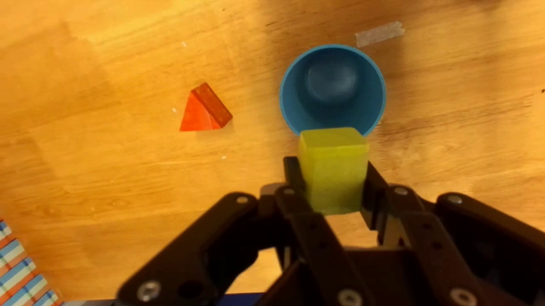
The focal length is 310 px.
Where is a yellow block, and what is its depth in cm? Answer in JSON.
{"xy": [334, 160], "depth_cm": 13.6}
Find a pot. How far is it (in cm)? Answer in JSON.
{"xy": [291, 100], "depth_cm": 24.7}
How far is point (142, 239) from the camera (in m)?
0.443
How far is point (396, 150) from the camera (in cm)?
31.7
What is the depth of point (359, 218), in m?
0.355
